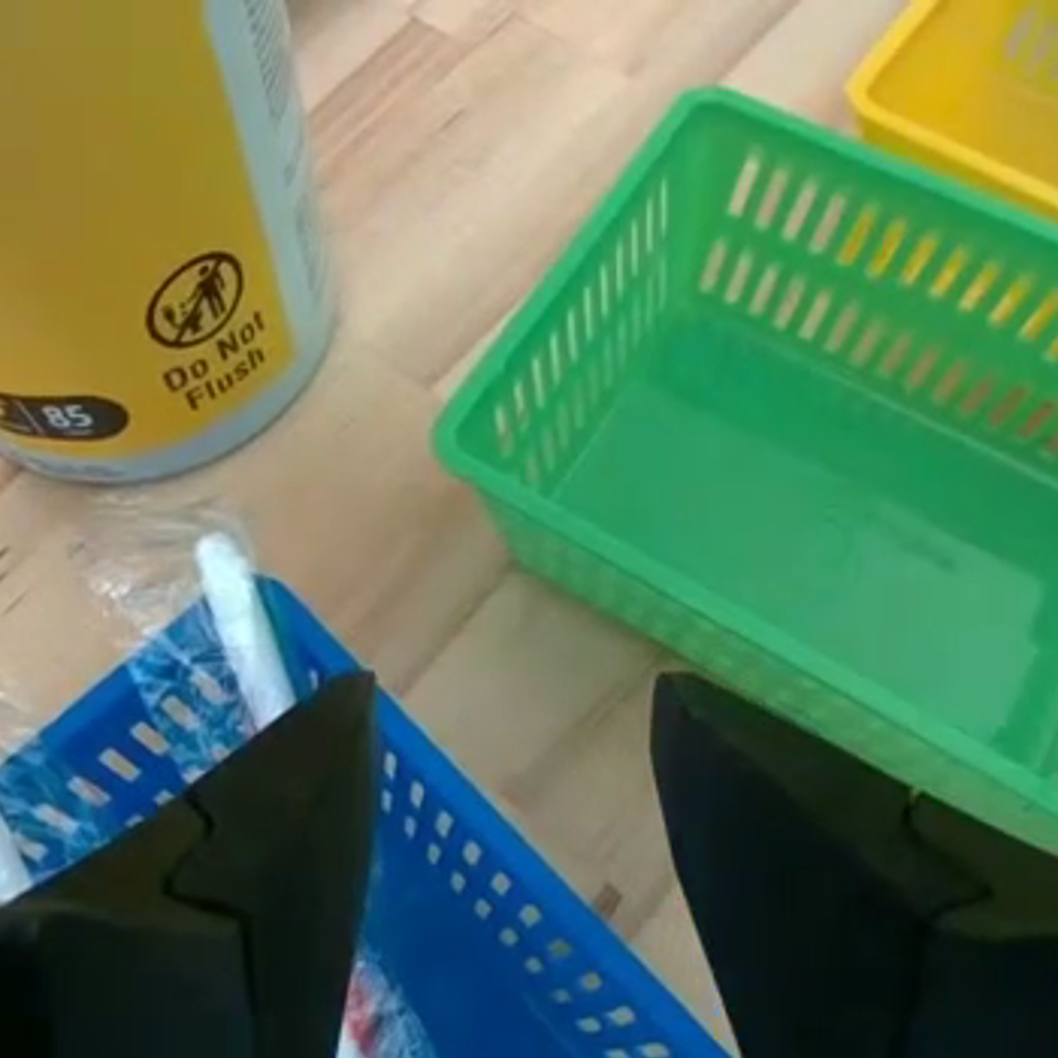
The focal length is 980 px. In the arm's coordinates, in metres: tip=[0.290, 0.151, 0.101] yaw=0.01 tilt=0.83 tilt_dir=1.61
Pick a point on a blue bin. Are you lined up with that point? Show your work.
Blue bin: at (464, 926)
Spot straight below the gripper: (509, 818)
Offset right in the picture ≈ -0.008 m
Offset up in the picture ≈ -0.011 m
Picture right, in the arm's axes = (cos(yaw), sin(yaw)) = (cos(0.01), sin(0.01)) = (1.000, 0.010)
Picture up, in the arm's axes = (-sin(yaw), cos(yaw)) = (-0.010, 1.000)
Move = offset right × picture right + offset up × picture up = -0.008 × (1.000, 0.010) + (-0.011) × (-0.010, 1.000) = (-0.008, -0.011) m
New position = tip + move = (0.290, 0.151) + (-0.008, -0.011) = (0.282, 0.140) m
Length of the move = √((-0.008)² + (-0.011)²) = 0.014 m
Lined up (within 0.02 m)? 0.014 < 0.02, so yes
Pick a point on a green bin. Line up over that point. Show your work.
Green bin: at (908, 575)
Spot straight below the gripper: (509, 818)
Offset right in the picture ≈ 0.096 m
Offset up in the picture ≈ 0.066 m
Picture right, in the arm's axes = (cos(yaw), sin(yaw)) = (cos(0.01), sin(0.01)) = (1.000, 0.010)
Picture up, in the arm's axes = (-sin(yaw), cos(yaw)) = (-0.010, 1.000)
Move = offset right × picture right + offset up × picture up = 0.096 × (1.000, 0.010) + 0.066 × (-0.010, 1.000) = (0.095, 0.067) m
New position = tip + move = (0.290, 0.151) + (0.095, 0.067) = (0.385, 0.218) m
Length of the move = √(0.095² + 0.067²) = 0.116 m
Lined up before the move (within 0.02 m)? 0.116 ≥ 0.02, so no
